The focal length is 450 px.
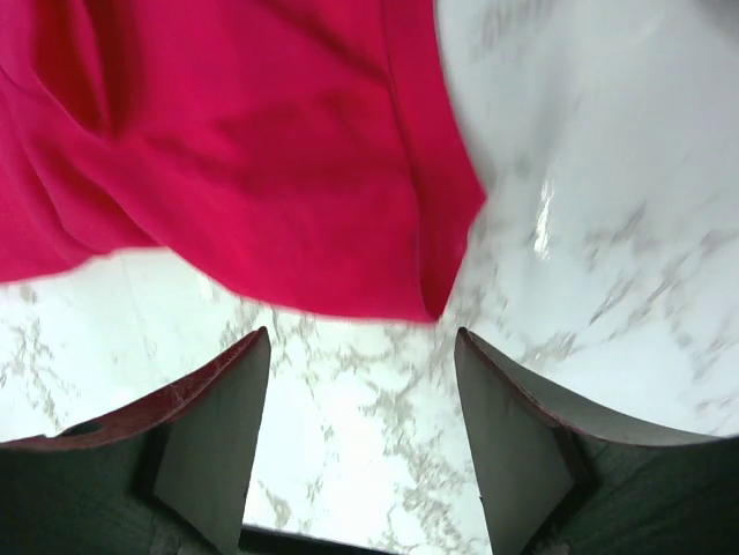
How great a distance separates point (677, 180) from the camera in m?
0.170

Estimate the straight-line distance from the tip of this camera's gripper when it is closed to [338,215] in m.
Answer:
0.067

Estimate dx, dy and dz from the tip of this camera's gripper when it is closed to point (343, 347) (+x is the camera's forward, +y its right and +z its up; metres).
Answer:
(0.087, -0.011, -0.015)

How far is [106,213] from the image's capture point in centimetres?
22.1

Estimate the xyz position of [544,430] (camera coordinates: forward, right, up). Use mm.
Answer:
(76, 30, -26)

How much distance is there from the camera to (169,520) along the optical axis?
74 mm

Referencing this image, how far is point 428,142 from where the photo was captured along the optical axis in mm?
181

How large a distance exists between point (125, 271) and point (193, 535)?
205 millimetres

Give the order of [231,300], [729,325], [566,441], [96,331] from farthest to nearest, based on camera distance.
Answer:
[96,331], [231,300], [729,325], [566,441]

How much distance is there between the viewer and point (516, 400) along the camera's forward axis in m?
0.090

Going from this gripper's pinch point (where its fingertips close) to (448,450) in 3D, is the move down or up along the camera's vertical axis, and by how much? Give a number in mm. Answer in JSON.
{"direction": "down", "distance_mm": 73}

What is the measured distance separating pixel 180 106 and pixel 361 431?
0.623 feet

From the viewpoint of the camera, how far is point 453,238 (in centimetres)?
19.4

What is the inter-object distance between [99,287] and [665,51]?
11.58 inches

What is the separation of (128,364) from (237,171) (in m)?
0.161

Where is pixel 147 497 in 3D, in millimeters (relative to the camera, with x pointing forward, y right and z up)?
(67, -33, -33)

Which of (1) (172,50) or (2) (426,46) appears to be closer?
(2) (426,46)

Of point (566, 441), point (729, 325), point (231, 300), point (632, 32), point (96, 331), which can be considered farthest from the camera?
point (96, 331)

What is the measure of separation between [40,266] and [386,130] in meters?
0.220

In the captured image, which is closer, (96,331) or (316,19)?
(316,19)

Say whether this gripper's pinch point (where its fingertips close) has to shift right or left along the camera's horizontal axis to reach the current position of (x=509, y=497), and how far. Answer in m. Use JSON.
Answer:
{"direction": "right", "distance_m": 0.032}

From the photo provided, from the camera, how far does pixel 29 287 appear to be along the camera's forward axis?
277 mm

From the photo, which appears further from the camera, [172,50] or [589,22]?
[172,50]

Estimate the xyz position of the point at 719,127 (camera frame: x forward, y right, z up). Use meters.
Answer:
(0.161, 0.127, 0.054)

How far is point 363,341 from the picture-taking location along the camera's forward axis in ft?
0.760

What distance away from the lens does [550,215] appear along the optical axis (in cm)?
18.6

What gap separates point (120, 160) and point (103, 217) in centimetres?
3.2
